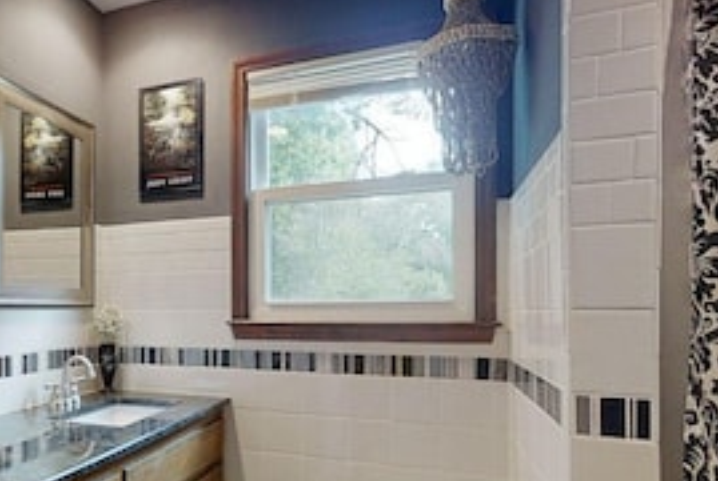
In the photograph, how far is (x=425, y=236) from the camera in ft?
7.53

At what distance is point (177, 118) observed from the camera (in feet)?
7.92

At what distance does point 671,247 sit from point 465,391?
103cm

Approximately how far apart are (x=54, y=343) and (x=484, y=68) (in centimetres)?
169

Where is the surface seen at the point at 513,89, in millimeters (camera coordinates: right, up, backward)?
(439, 460, -2180)

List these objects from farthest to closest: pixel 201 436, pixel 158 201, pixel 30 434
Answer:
pixel 158 201 → pixel 201 436 → pixel 30 434

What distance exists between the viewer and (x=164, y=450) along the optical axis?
168 centimetres

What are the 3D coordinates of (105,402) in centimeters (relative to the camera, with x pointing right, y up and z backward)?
(-98, -62, -209)

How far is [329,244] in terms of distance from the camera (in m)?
2.33

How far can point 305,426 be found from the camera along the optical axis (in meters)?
2.23

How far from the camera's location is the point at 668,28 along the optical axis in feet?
4.28

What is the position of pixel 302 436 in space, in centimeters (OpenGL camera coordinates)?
(-23, -75, -223)

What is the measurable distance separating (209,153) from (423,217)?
0.86 m

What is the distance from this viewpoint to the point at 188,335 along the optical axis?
91.7 inches

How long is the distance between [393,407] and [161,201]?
4.00 ft

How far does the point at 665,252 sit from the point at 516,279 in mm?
768

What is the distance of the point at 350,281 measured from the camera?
2.31 meters

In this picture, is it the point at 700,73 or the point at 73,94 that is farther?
the point at 73,94

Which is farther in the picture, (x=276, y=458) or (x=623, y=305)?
(x=276, y=458)

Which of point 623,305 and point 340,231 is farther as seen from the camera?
point 340,231

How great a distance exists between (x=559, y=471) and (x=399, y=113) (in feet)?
4.64

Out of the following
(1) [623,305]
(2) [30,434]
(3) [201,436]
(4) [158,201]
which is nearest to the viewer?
(1) [623,305]

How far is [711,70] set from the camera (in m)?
1.24
